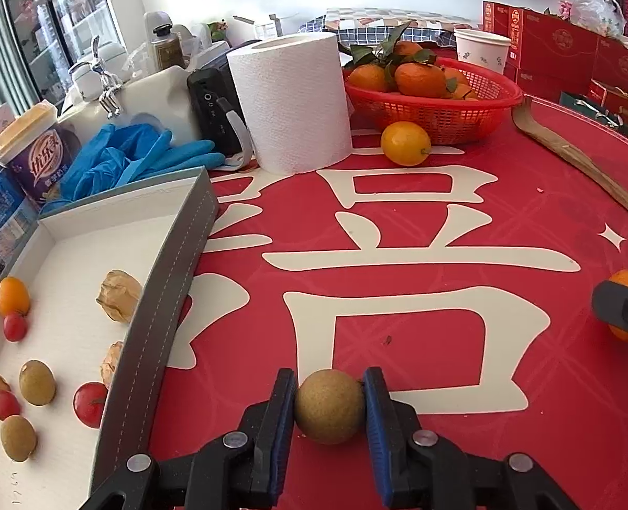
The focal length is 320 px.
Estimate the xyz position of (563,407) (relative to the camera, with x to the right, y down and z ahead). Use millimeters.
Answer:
(109, 62, 96)

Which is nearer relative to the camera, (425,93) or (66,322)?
(66,322)

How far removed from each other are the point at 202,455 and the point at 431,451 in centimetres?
6.0

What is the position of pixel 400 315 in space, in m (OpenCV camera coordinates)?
(0.040, 0.028, 0.144)

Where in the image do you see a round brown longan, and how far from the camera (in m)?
[331, 407], 0.097 m

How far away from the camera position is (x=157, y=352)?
0.450 ft

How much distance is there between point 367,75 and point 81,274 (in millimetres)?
280

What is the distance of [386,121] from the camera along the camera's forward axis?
0.781 ft

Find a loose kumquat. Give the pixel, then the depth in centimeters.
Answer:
(405, 143), 20.7 centimeters

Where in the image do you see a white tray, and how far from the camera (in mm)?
(74, 254), 229 mm

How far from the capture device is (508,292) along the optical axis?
5.59 inches

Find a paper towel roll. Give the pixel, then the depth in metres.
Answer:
[292, 102], 0.202 metres

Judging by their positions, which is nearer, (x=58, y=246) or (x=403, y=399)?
(x=403, y=399)

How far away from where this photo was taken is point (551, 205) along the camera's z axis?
182 millimetres

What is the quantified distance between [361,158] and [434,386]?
0.182 metres

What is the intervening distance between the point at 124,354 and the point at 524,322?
0.596 feet

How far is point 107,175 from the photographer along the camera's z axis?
0.248 meters

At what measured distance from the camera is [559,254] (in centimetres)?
15.2

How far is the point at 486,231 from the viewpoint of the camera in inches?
6.81

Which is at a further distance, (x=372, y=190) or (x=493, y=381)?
(x=372, y=190)

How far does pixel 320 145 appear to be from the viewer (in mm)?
230
